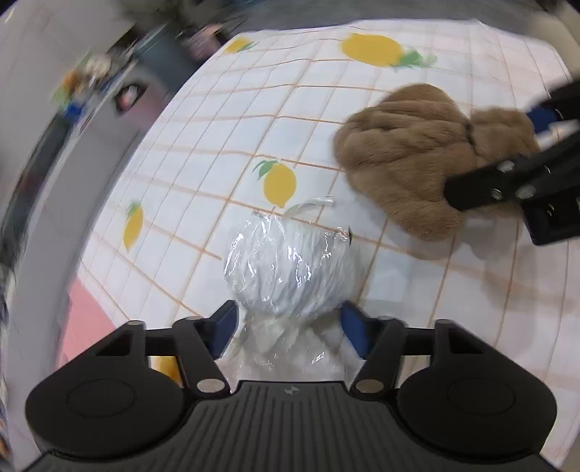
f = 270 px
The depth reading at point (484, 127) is 109 millimetres.
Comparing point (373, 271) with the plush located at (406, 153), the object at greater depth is point (373, 271).
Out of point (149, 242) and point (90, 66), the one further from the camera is point (90, 66).
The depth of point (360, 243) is 176 millimetres.
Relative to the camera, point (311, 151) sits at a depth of 220 millimetres.
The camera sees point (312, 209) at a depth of 199 millimetres.
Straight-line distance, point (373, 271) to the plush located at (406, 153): 76 millimetres.
